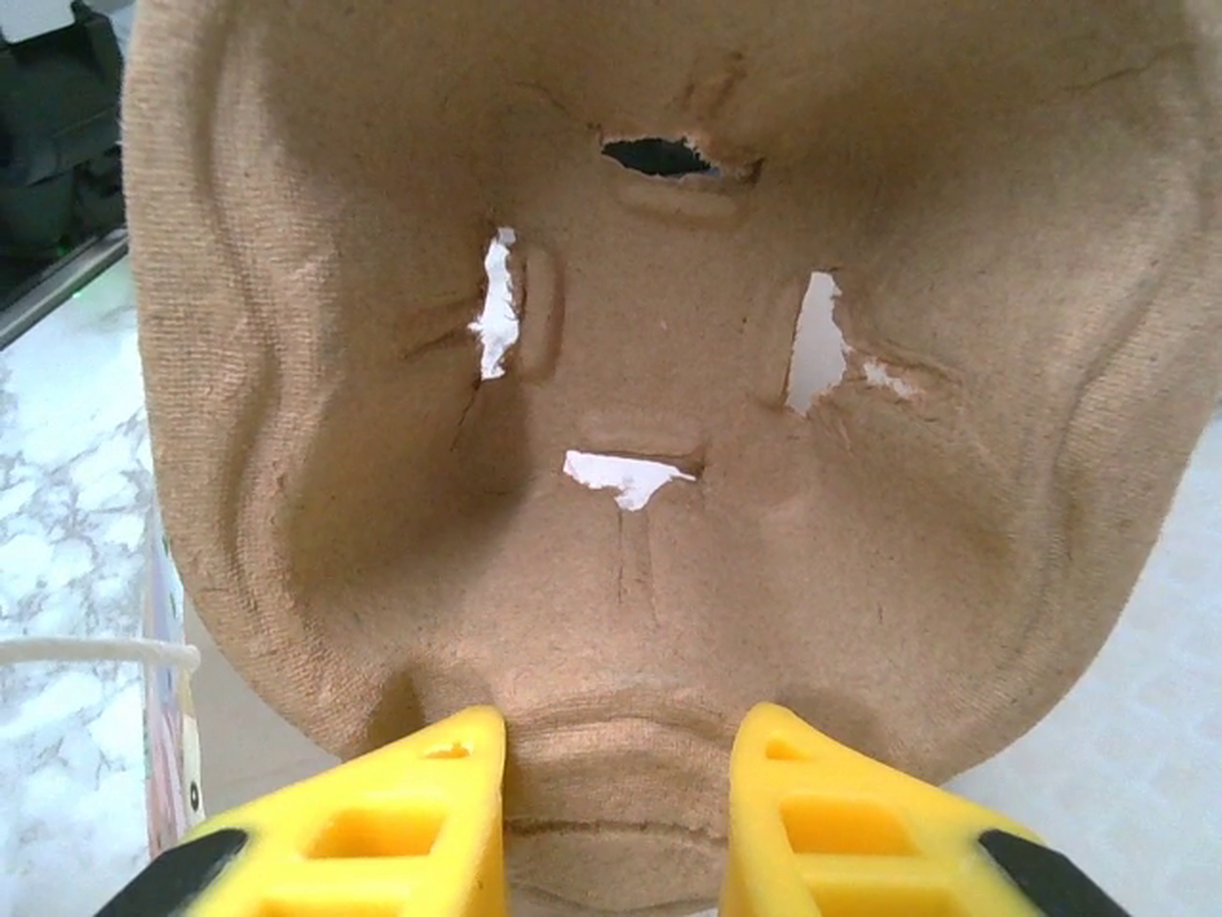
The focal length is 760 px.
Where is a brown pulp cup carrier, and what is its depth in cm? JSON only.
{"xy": [902, 562], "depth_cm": 10.0}
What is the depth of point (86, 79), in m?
0.365
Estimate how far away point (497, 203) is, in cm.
9.8
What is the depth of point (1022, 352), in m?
0.083
